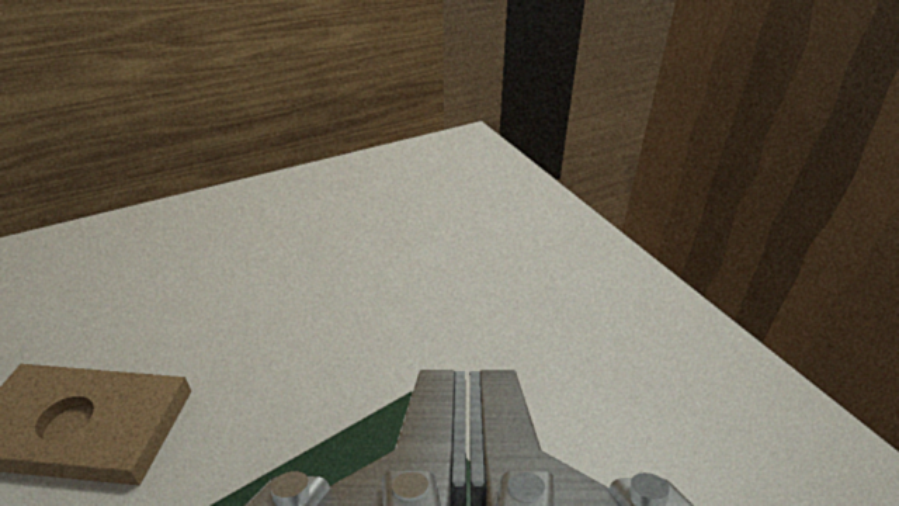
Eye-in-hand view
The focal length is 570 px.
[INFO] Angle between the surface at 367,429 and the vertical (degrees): 90
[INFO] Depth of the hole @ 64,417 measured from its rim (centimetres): 1
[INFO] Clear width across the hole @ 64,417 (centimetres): 3
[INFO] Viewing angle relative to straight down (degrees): 51
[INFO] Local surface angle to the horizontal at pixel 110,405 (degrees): 0
